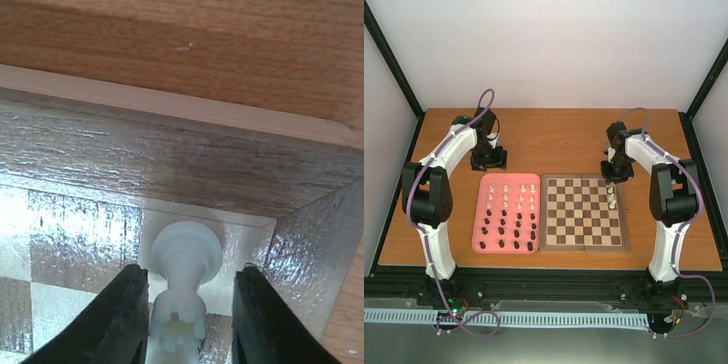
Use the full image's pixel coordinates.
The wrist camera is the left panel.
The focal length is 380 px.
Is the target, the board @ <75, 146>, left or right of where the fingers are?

For the board @ <75, 146>, it's left.

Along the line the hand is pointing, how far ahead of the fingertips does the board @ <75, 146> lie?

Around 0.9 centimeters forward.

